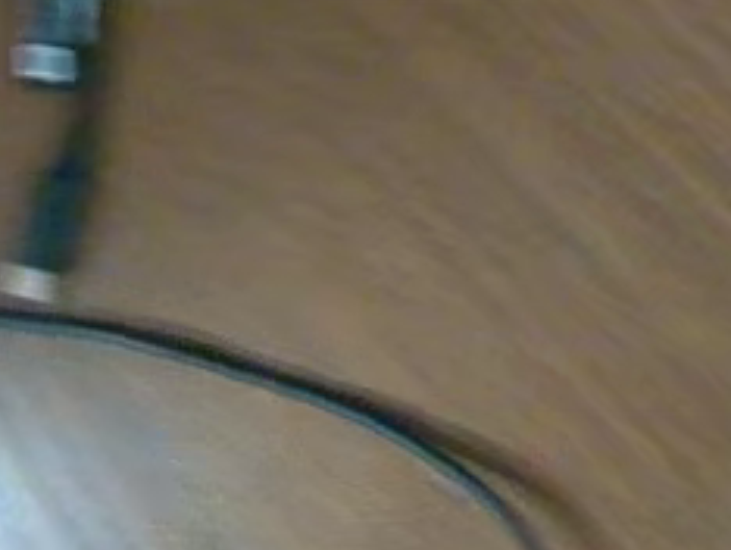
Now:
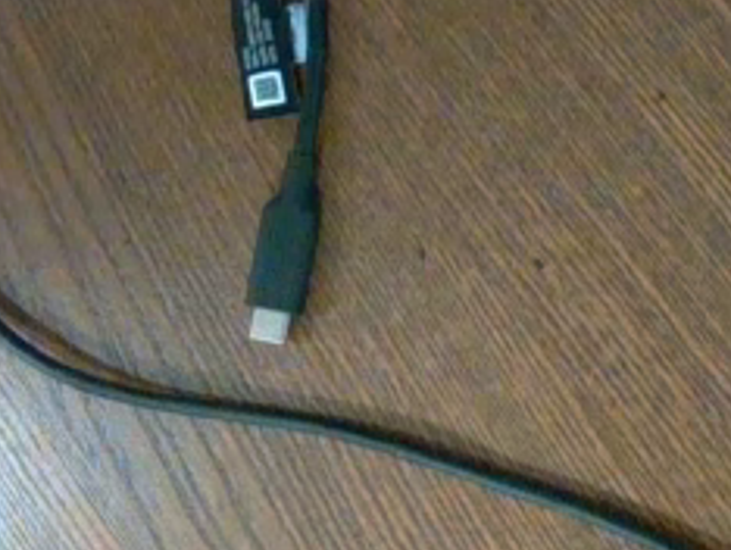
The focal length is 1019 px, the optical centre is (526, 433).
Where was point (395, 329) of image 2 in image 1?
[209, 289]
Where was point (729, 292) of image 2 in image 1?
[513, 220]
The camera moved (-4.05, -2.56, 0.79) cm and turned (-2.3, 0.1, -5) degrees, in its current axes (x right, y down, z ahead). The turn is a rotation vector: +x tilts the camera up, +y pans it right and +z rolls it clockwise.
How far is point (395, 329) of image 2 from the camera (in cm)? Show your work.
In image 1: (209, 289)
Lens distortion: small
With the camera's turn undone = (209, 289) rotated by (2.3, -0.1, 5) degrees = (220, 220)
Parallax in x = 220 − 395 = -175 px
Pixels from centre = 220 − 526 = -306 px
Depth = (focal length × move right − pixels from centre × move ahead) ÷ parallax = (1019 × (-4.05) − (-306) × 0.79) ÷ (-175) = (-4126.95 − (-241.74)) ÷ (-175) = -3885.21 ÷ (-175) = 22.2 cm
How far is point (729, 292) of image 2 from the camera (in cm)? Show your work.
In image 1: (513, 220)
Lens distortion: small
With the camera's turn undone = (513, 220) rotated by (2.3, -0.1, 5) degrees = (532, 177)
Parallax in x = 532 − 729 = -197 px
Pixels from centre = 532 − 526 = 6 px
Depth = (focal length × move right − pixels from centre × move ahead) ÷ parallax = (1019 × (-4.05) − 6 × 0.79) ÷ (-197) = (-4126.95 − 4.74) ÷ (-197) = -4131.69 ÷ (-197) = 21.0 cm
